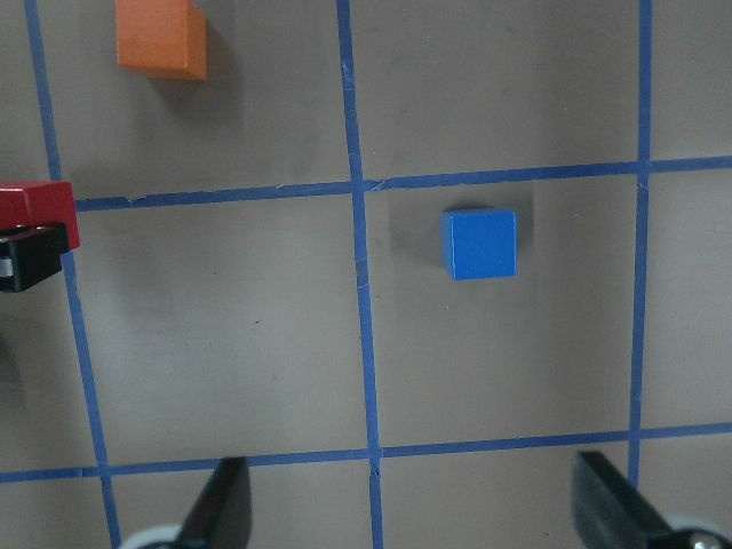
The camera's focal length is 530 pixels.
Prompt: Camera's-eye view: which sideways move, left or right, would carry the gripper clear of the red block @ x=29, y=203?
Response: Right.

Prompt: A box must be placed so both the blue block @ x=478, y=237 and the red block @ x=29, y=203 are to its right in the image. Which one should it sit just beside, the red block @ x=29, y=203 or the blue block @ x=478, y=237?
Response: The red block.

